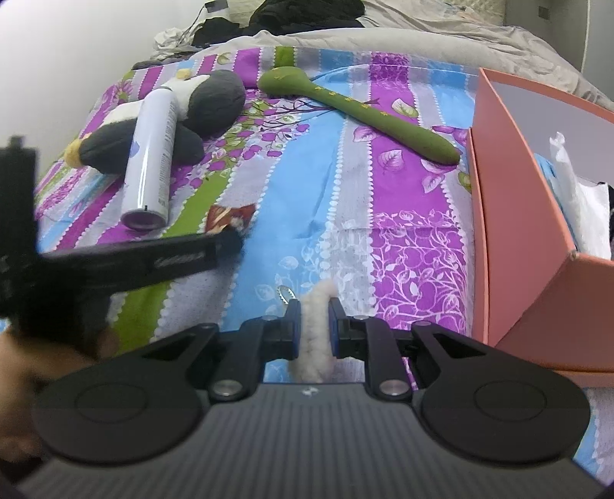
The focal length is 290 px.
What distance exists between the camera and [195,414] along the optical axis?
0.049 metres

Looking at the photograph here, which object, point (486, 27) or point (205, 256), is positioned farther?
point (486, 27)

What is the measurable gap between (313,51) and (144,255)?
1.963 ft

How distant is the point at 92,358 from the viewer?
12.1cm

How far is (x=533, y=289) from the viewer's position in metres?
0.094

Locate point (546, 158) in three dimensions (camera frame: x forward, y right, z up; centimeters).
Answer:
(27.9, 32.1, 11.2)

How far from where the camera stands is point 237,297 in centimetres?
22.1

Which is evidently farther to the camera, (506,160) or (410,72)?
(410,72)

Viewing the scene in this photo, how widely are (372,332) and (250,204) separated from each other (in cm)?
23.1

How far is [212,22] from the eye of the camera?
1.374 m

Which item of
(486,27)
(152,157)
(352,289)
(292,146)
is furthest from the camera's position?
(486,27)

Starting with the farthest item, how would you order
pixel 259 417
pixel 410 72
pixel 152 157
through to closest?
1. pixel 410 72
2. pixel 152 157
3. pixel 259 417

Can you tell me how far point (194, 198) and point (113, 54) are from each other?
5.029ft

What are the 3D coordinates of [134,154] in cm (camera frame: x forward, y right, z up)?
(28.9, -21.6, 10.4)

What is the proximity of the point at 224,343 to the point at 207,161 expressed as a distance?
345 millimetres

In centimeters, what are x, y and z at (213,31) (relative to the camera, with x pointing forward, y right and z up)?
(137.1, -61.6, 132.1)

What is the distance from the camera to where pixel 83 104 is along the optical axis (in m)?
0.947

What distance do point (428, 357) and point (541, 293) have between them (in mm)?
59

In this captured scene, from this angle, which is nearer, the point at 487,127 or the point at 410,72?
the point at 487,127

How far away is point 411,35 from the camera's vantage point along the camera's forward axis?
0.498 meters

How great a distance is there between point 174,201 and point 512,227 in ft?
1.157

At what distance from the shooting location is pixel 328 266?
228 millimetres

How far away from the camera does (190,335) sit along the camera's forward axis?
0.086 m
